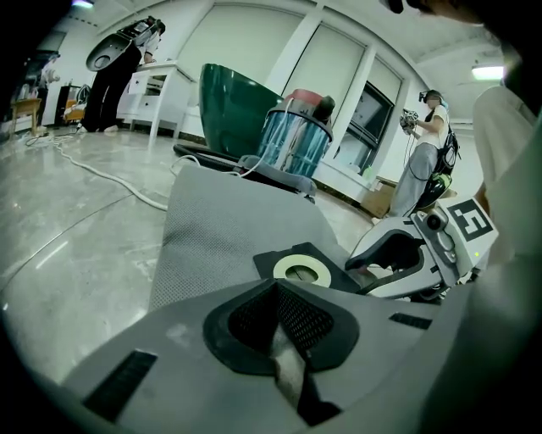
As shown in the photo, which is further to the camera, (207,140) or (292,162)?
(207,140)

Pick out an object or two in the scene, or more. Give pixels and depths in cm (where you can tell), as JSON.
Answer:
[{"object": "vacuum", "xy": [292, 140], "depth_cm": 43.8}, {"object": "white cable", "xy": [129, 187]}]

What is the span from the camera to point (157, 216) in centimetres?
14.7

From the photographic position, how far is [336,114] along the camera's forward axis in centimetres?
134.9

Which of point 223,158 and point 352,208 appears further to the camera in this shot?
point 352,208

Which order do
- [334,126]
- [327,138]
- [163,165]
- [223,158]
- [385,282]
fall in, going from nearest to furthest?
[385,282]
[163,165]
[327,138]
[223,158]
[334,126]

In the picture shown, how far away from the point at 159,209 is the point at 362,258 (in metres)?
0.283

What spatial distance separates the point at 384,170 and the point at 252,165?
198.5 cm

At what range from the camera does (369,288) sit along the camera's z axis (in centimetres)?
10.0

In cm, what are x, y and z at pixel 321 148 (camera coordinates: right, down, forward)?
(19.5, -28.1, 47.4)

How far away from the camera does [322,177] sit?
1545 millimetres

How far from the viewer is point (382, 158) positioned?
143.5cm

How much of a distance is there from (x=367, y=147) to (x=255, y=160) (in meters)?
2.186

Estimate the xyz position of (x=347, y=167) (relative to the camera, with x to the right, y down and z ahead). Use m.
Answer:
(0.977, -0.657, 1.502)

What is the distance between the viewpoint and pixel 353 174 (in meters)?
1.519

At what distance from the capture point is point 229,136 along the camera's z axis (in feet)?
2.631

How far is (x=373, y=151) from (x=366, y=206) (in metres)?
0.974

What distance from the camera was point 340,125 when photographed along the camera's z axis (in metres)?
1.290
